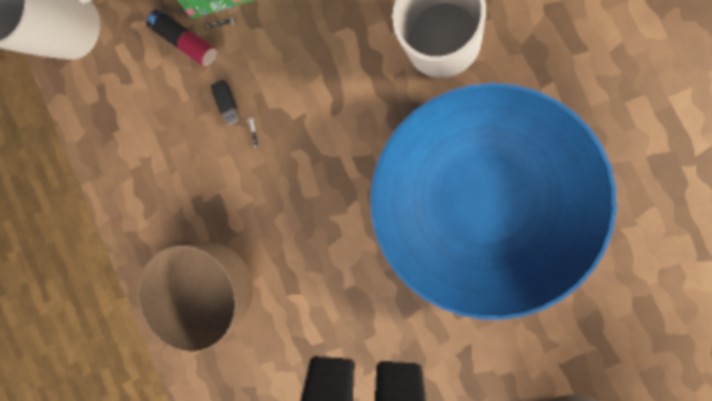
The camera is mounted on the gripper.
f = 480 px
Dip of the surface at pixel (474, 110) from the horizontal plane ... 51°
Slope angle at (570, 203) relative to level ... 44°
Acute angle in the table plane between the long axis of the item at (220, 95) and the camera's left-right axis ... 68°
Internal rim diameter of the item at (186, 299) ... 3.8 inches
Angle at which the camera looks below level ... 76°
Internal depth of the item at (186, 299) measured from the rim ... 1.6 inches
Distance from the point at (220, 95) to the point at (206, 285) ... 7.4 inches
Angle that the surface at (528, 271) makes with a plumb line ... 44°
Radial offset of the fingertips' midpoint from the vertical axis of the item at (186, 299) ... 9.6 inches
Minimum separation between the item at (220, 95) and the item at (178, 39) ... 0.7 inches
